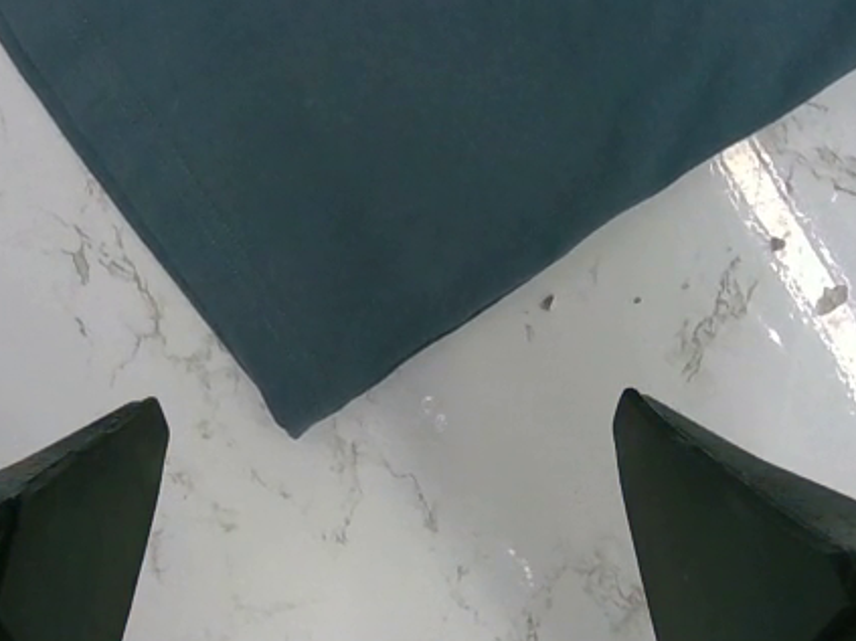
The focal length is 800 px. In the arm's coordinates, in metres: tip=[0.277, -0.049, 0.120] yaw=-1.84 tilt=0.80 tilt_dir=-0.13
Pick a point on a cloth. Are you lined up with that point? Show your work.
Cloth: at (367, 67)
Spot straight below the gripper: (438, 347)
Gap right in the image ≈ -0.022 m
Gap up in the image ≈ 0.088 m
Image right, in the arm's axes = (cos(yaw), sin(yaw)) = (cos(-1.84), sin(-1.84)) = (-0.266, -0.964)
Image up, in the arm's axes = (-sin(yaw), cos(yaw)) = (0.964, -0.266)
Move = gap right × image right + gap up × image up = -0.022 × (-0.266, -0.964) + 0.088 × (0.964, -0.266) = (0.091, -0.002) m
New position = tip + move = (0.277, -0.049) + (0.091, -0.002) = (0.368, -0.051) m
Distance to move = √(0.091² + (-0.002)²) = 0.091 m
Lined up (within 0.02 m)? 0.091 ≥ 0.02, so no
